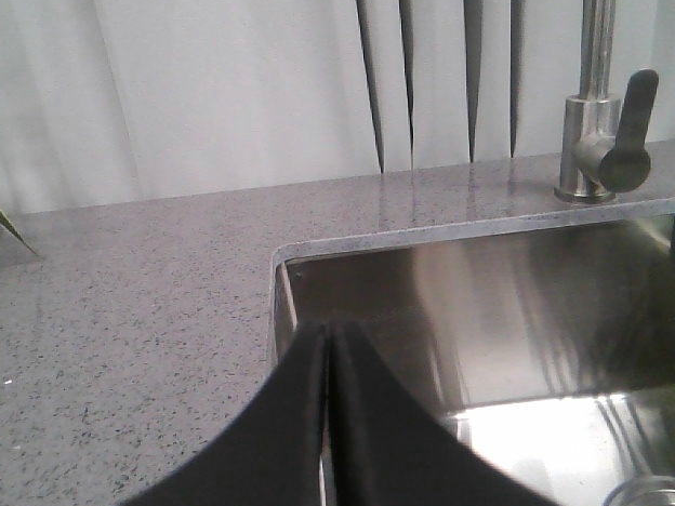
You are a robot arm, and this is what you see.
Is the side lever at (630, 129) nearer to the camera than the surface at (520, 88), or the other way round?
1. the surface at (520, 88) 2. the side lever at (630, 129)
Answer:
2
Is the surface at (629, 159) nearer to the camera than the surface at (288, 394), or the other way round?
1. the surface at (288, 394) 2. the surface at (629, 159)
Answer:
1
Is the surface at (10, 330) nearer to the camera than the surface at (35, 224), or the other way round?
1. the surface at (10, 330) 2. the surface at (35, 224)
Answer:
1
Is the surface at (649, 111) nearer to the camera than the surface at (594, 239), or the other way round?
1. the surface at (594, 239) 2. the surface at (649, 111)
Answer:
2
Kindly provide the distance between the side lever at (630, 129) and the surface at (594, 239).
1. 34.7 cm 2. 19.2 cm 3. 10.6 cm 4. 62.8 cm
Answer:
3
Please determine how far apart the surface at (35, 224) and the surface at (649, 111) are.
1. 29.4 cm 2. 59.0 cm
Answer:
2
